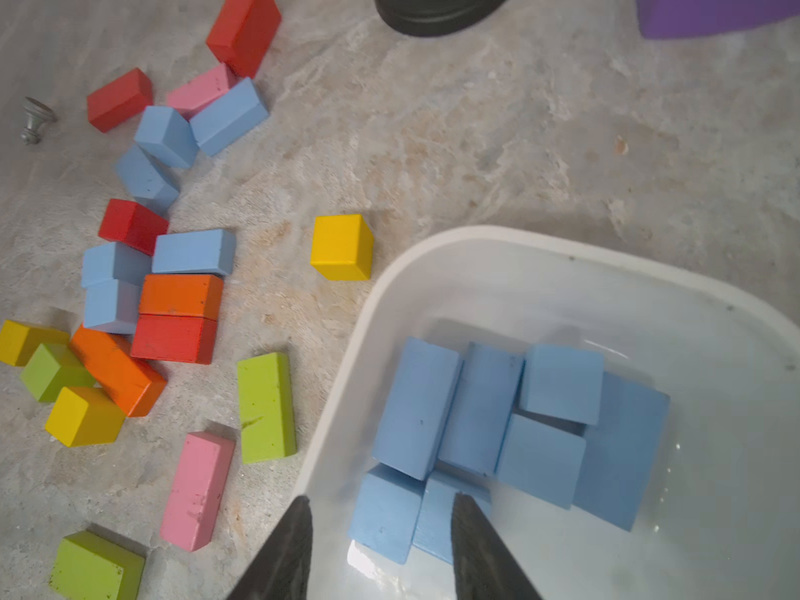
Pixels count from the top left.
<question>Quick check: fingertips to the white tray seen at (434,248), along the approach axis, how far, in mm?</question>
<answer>approx. 84 millimeters</answer>
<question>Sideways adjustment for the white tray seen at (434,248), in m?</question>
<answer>right by 0.022 meters</answer>
